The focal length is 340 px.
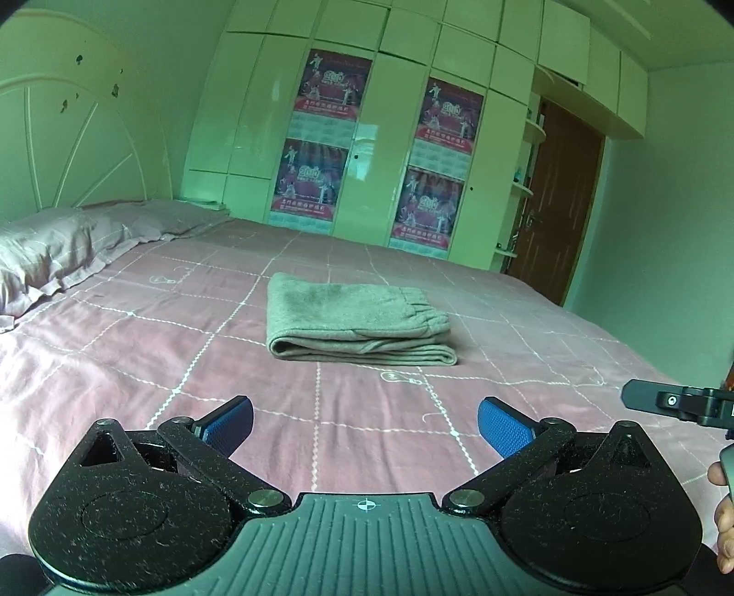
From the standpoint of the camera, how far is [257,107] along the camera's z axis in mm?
1702

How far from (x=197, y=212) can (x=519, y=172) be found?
2.213m

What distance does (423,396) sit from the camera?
469 millimetres

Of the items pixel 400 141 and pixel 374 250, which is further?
pixel 400 141

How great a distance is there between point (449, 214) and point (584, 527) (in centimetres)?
223.5

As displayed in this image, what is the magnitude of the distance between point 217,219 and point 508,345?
126.6 centimetres

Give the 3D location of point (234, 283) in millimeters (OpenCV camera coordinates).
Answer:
(-286, -73, 697)

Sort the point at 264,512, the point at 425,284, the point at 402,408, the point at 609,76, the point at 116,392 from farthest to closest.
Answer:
the point at 609,76 > the point at 425,284 > the point at 402,408 > the point at 116,392 > the point at 264,512

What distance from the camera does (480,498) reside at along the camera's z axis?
62mm

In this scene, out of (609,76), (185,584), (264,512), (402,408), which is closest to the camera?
(185,584)

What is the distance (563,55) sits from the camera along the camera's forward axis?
1.695 meters

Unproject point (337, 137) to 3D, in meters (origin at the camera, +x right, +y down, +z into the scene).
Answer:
(-0.189, -1.064, 1.854)

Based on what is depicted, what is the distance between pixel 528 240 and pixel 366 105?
1.730m

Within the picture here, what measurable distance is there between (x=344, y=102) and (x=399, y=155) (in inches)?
18.50

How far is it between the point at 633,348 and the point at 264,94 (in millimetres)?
3101

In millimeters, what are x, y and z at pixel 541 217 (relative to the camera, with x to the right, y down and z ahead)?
(1459, -848, 2603)

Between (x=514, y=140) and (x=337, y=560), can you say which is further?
(x=514, y=140)

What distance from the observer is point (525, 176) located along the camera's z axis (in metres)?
2.442

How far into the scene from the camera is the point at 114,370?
1.075 ft

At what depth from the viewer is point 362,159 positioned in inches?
75.77

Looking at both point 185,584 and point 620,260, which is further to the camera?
point 620,260

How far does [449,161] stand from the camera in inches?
78.12

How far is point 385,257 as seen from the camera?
133.6 centimetres
